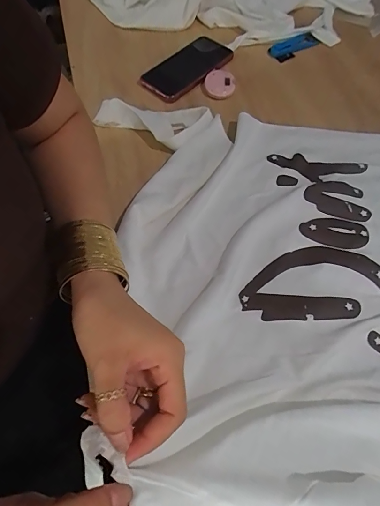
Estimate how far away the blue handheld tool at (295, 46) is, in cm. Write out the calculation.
Edges: (271, 56), (312, 35)
Real size across the view: about 8.4 cm
Apparent size = sqrt((312 - 271)^2 + (56 - 35)^2) = 46 px
Focal length: about 360 px
Distance = focal length * real size / apparent size = 360 * 8.4 / 46 = 65.7 cm
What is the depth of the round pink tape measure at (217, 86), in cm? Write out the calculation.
Edges: (204, 84), (235, 84)
Real size across the view: about 5.1 cm
Apparent size = 235 - 204 = 31 px
Distance = focal length * real size / apparent size = 360 * 5.1 / 31 = 59.2 cm
